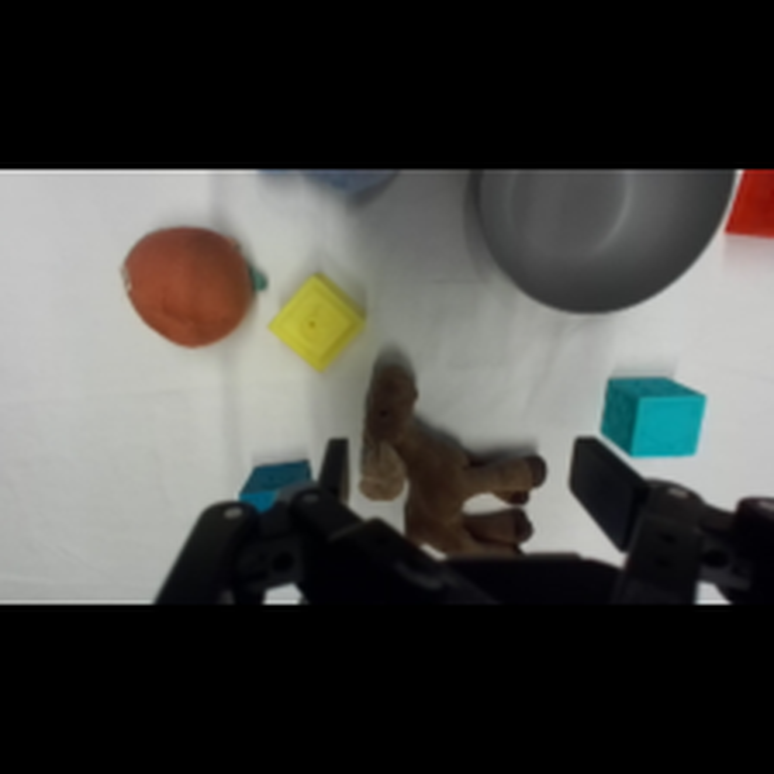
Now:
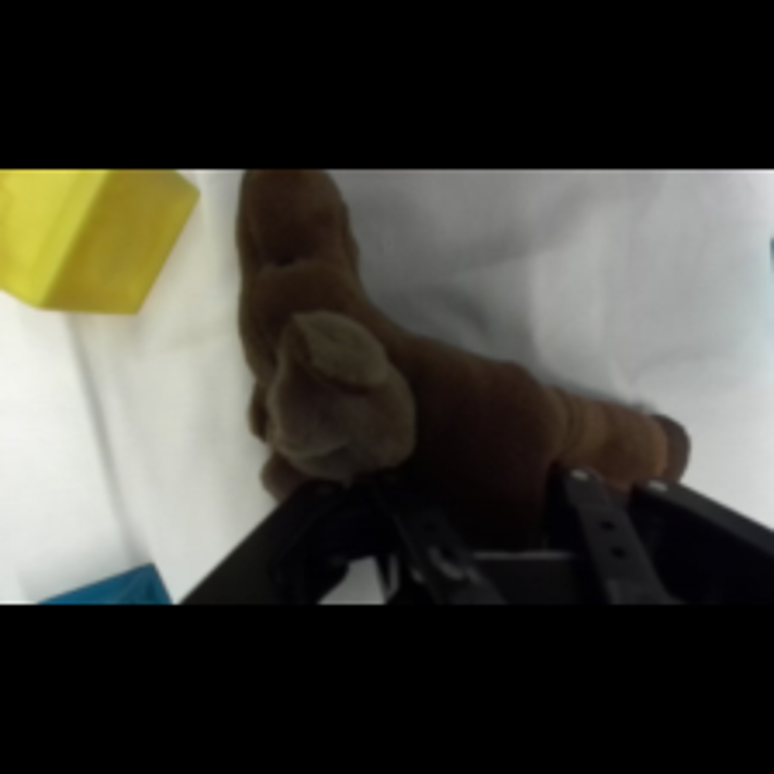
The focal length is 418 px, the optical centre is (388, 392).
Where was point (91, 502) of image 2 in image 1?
[292, 428]
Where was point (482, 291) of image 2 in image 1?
[475, 376]
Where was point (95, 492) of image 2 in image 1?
[295, 424]
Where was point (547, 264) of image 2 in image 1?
[506, 370]
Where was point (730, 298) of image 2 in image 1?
[580, 398]
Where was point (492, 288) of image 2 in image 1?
[480, 375]
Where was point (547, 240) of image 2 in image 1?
[508, 360]
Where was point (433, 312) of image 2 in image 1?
[453, 380]
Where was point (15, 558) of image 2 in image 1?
[255, 443]
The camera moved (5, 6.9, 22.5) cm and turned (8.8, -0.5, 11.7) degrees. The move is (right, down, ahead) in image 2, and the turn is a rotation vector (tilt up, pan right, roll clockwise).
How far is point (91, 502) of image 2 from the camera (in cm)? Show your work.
In image 1: (292, 428)
Lens distortion: small
With the camera's turn undone = (292, 428) rotated by (-8.8, 0.5, -11.7) degrees = (309, 513)
Parallax in x = 309 - 91 = 218 px
Pixels from centre = 309 - 388 = -79 px
Depth = (focal length * move right - pixels from centre * move ahead) / parallax = (418 * 5 - (-79) * 22.5) / 218 = (2090 - (-1777.5)) / 218 = 3867.5 / 218 = 17.7 cm
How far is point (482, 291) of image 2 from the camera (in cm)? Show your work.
In image 1: (475, 376)
Lens distortion: small
With the camera's turn undone = (475, 376) rotated by (-8.8, 0.5, -11.7) degrees = (481, 422)
Parallax in y = 422 - 291 = 131 px
Pixels from centre = 422 - 392 = 30 px
Depth = (focal length * move down - pixels from centre * move ahead) / parallax = (418 * 6.9 - 30 * 22.5) / 131 = (2884.2 - 675) / 131 = 2209.2 / 131 = 16.9 cm
